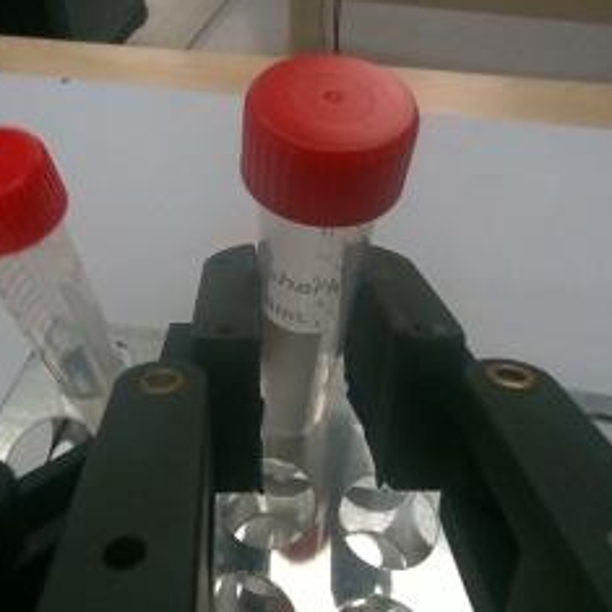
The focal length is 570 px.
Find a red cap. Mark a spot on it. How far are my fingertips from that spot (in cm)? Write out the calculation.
Where the fingertips would meet: pixel (307, 332), depth ≈ 11.2 cm
Red cap: pixel (329, 108), depth ≈ 6.4 cm
Forward = object depth − fingertip depth = 6.4 − 11.2 = -4.8 cm
Right of the fingertips ≈ -0.1 cm
Down from the fingertips ≈ -2.8 cm
Total distance = √(forward² + right² + down²) = √((-4.8)² + (-0.1)² + (-2.8)²) = 5.6 cm
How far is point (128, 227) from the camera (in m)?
0.280
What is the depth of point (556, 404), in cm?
6.7
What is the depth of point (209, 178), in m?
0.307
